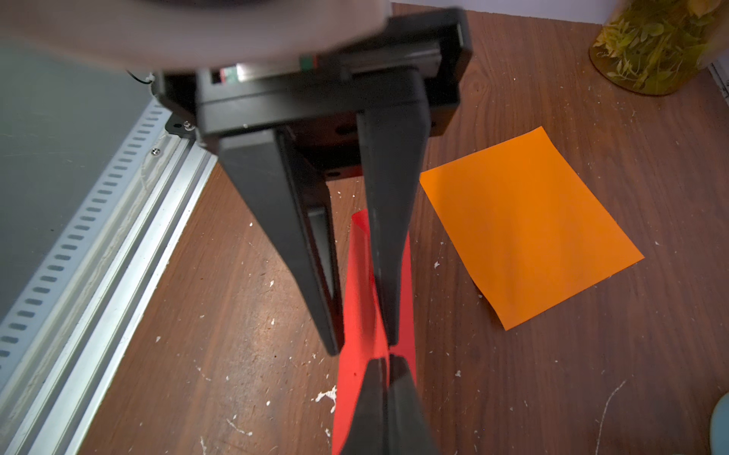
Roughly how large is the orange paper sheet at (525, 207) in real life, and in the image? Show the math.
Physical span: about 19.3 cm
Endpoints: (493, 146), (572, 295)
Span in the image = sqrt((572 - 493)^2 + (295 - 146)^2) = 169 px
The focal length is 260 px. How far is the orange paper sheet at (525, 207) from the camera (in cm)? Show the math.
Depth = focal length * physical span / span in the image = 260 * 19.3 / 169 = 29.7 cm
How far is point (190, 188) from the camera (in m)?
0.320
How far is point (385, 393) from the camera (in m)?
0.078
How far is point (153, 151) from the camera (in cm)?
33.9
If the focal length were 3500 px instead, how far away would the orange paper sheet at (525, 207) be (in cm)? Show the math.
Depth = focal length * physical span / span in the image = 3500 * 19.3 / 169 = 399.7 cm
